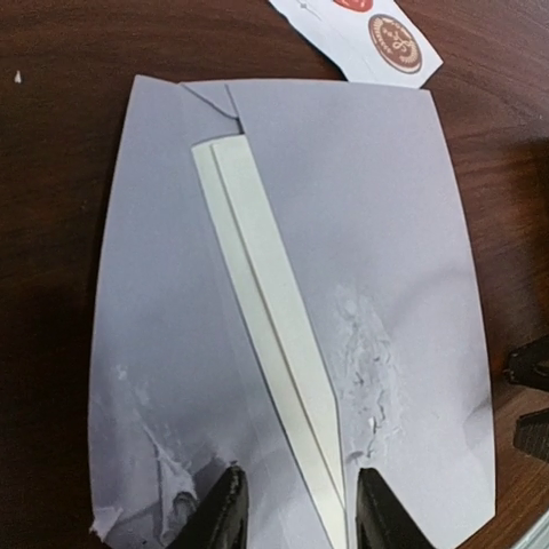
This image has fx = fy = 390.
Is the gripper lined up with the envelope located at x=352, y=168 to within 3 centimetres? Answer yes or no.
no
how far is the paper located at x=368, y=37 off the gripper centerline, left or right (cm)? No need to be exact.
right: 3
How far are the pincers' tips from the round sticker located at x=394, y=40 (cm)? No need to be exact.
18
Checking: how far is the envelope located at x=352, y=168 from my camera right now (cm)? No need to be exact.
13
Where does the paper located at x=368, y=37 lie vertically with respect to the gripper's line of approach, according to the wrist camera (cm)? No need to be exact.
up: 13
Would the paper located at x=368, y=37 remain out ahead of the end effector after it moves 5 centimetres forward? Answer yes or no.
yes
